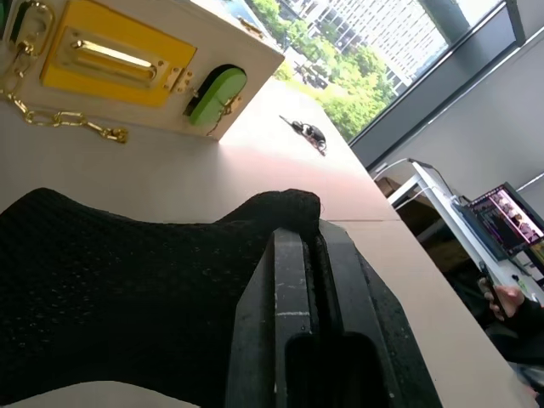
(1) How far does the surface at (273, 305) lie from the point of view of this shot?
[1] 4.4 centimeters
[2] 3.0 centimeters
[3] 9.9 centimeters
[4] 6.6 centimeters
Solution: [4]
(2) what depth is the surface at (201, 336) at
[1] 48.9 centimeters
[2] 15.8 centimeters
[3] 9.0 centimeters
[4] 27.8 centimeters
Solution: [3]
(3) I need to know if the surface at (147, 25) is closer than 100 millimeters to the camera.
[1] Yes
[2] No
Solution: [2]
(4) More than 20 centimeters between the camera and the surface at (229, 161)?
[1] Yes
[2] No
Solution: [1]
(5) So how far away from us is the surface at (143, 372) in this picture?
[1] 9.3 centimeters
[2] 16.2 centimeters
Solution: [1]
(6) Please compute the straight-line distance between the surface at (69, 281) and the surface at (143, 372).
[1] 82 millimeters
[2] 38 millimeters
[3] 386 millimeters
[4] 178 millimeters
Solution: [2]
